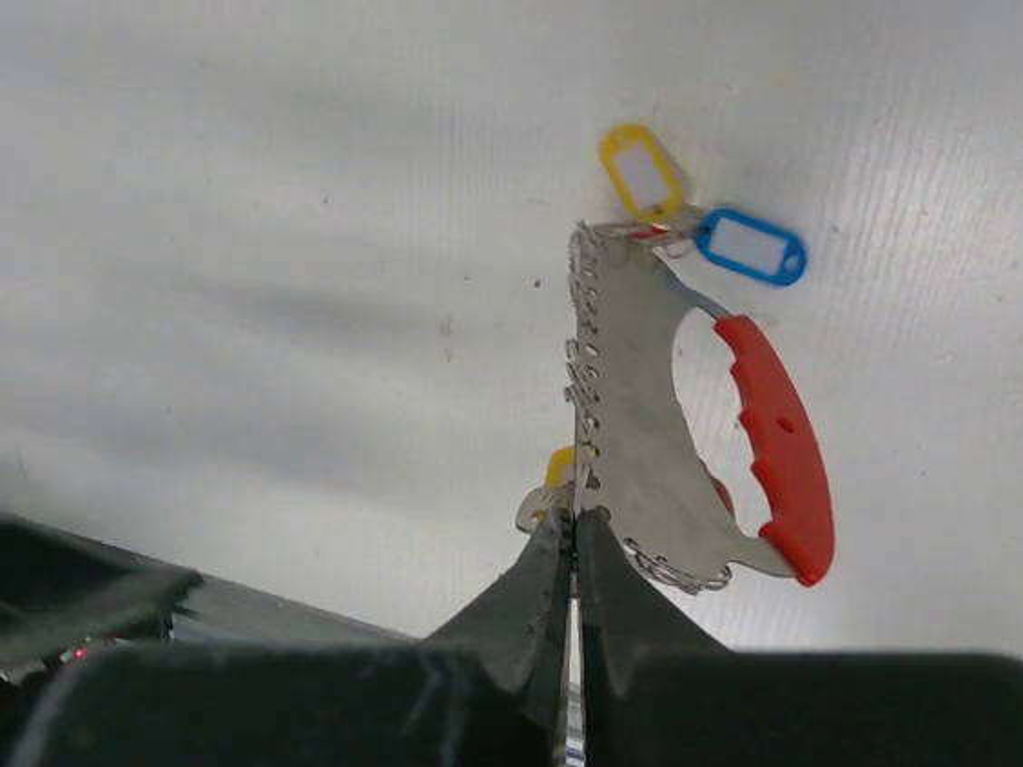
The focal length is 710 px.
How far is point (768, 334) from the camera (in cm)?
30.7
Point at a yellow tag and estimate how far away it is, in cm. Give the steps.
Pixel: (643, 173)
Endpoints: (618, 126), (666, 217)
Size in pixels = sqrt((666 - 618)^2 + (217 - 126)^2) = 103 px
True size ≈ 4.2 cm
Depth = focal length * true size / size in pixels = 710 * 4.2 / 103 = 29.0 cm
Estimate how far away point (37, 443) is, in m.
0.457
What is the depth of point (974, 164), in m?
0.262
